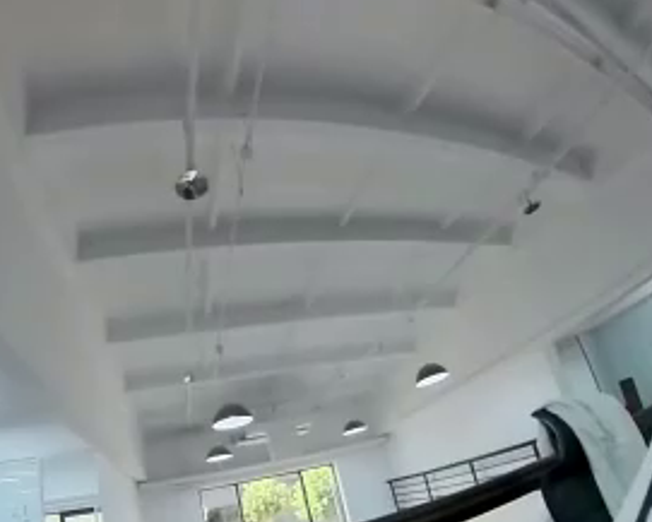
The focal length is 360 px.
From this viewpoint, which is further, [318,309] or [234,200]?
[318,309]

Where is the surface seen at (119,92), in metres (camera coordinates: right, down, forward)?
(-1.271, -1.194, 2.193)

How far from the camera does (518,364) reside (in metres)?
5.348

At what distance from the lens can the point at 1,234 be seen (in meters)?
1.565

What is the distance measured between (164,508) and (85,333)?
11.788ft

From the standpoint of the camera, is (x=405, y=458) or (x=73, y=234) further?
(x=405, y=458)

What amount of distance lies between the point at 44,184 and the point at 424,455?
21.114ft

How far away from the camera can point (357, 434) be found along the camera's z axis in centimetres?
620.0

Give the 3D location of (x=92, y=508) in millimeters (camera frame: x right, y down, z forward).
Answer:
(-2942, 3047, 3238)

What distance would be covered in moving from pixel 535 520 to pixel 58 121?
6458 mm

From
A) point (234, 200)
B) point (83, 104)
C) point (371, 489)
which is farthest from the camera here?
point (371, 489)

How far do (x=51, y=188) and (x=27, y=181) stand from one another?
36.8cm

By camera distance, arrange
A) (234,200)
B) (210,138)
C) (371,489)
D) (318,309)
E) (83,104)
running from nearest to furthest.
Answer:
(83,104) → (210,138) → (234,200) → (318,309) → (371,489)

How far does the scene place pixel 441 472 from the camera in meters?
5.364

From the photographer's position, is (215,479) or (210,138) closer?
(210,138)

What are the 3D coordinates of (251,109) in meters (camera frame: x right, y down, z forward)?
(-0.462, -1.038, 2.484)

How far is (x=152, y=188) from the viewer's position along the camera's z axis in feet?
9.560

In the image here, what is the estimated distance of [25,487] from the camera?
2952mm

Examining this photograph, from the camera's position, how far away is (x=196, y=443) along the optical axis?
534.8 centimetres

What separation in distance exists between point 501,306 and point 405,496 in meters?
3.544

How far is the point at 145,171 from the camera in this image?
9.023 ft

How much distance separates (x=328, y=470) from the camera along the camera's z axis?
18.814 ft

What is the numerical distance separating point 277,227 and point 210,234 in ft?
2.245
